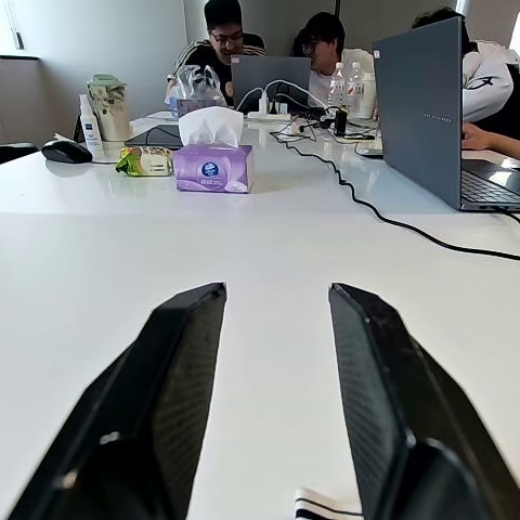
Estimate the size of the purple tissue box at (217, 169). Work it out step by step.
True size ≈ 13.2 cm
Edge pixels: (173, 169), (252, 169)
Apparent size = 252 - 173 = 79 px
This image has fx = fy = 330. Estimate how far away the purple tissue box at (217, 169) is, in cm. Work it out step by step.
Depth = focal length * true size / apparent size = 330 * 13.2 / 79 = 55.1 cm
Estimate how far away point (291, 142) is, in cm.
96.5
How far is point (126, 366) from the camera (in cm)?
6.1
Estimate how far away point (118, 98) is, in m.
0.820
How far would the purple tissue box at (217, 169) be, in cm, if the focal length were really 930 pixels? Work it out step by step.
Depth = focal length * true size / apparent size = 930 * 13.2 / 79 = 155.4 cm
